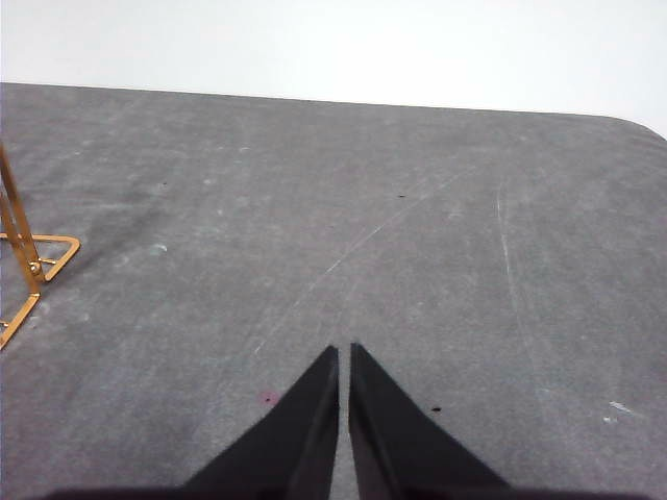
depth of pixel x=162, y=156
No need to be exact.
Answer: 0.49 m
Of pixel x=405, y=423 and pixel x=87, y=391, which is a longer way from the camera?
Answer: Pixel x=87, y=391
Determine the additional camera distance of pixel x=430, y=311 over pixel x=195, y=460. No need to be exact.
Answer: 0.10 m
How much distance separates the camera from pixel x=228, y=166? No need to be exact.
Answer: 0.48 m
Let me know whether pixel x=275, y=192 is farther from the camera than 0.7 m. Answer yes or no.
Answer: No
Next, the distance between pixel x=275, y=192 and pixel x=405, y=423. No need to be exact.
Answer: 0.38 m
